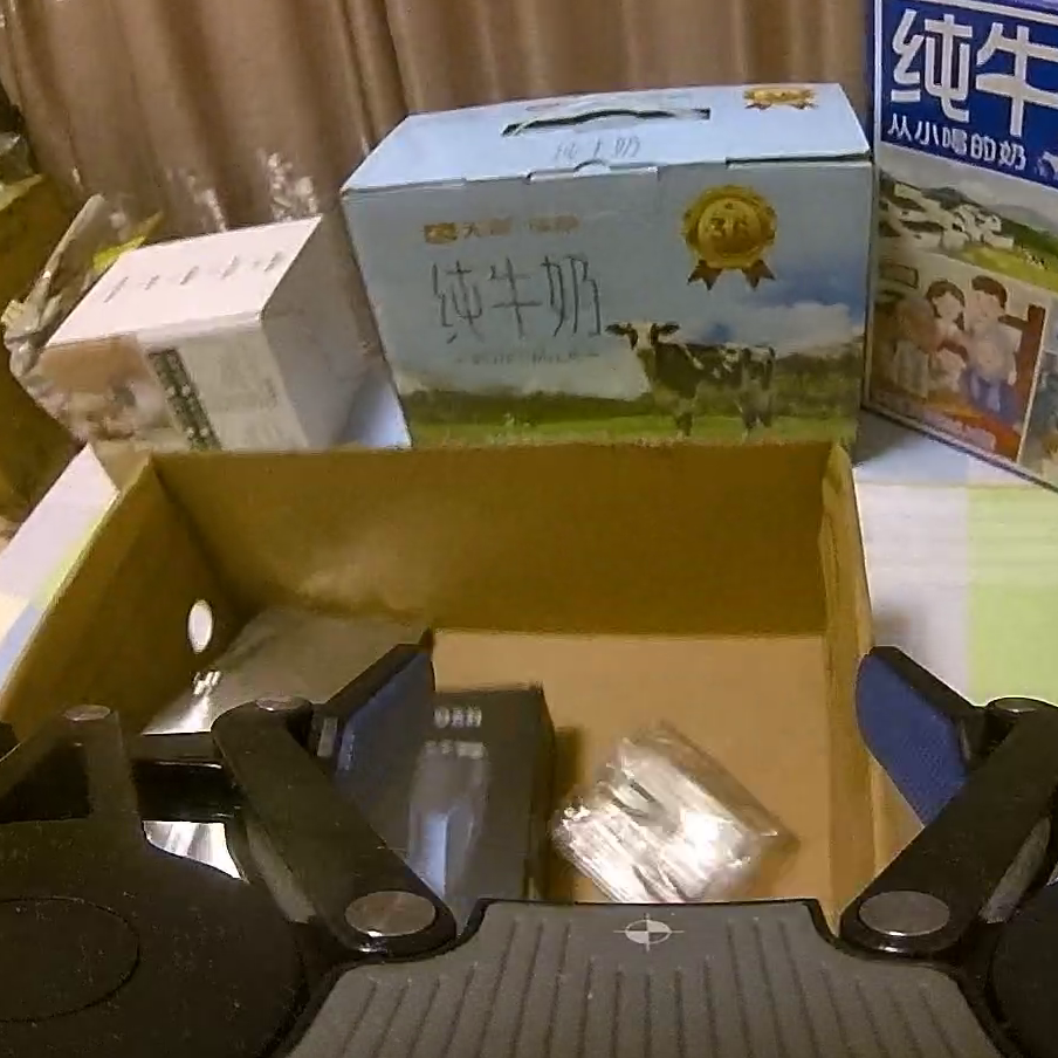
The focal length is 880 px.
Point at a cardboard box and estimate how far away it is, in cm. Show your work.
Pixel: (638, 262)
Endpoints: (361, 266), (868, 261)
Size in pixels = sqrt((868 - 361)**2 + (266 - 261)**2) = 507 px
Real size ~ 26.7 cm
Depth = focal length * real size / size in pixels = 880 * 26.7 / 507 = 46.3 cm
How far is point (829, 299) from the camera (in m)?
0.445
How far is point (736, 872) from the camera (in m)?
0.319
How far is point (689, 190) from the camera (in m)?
0.410
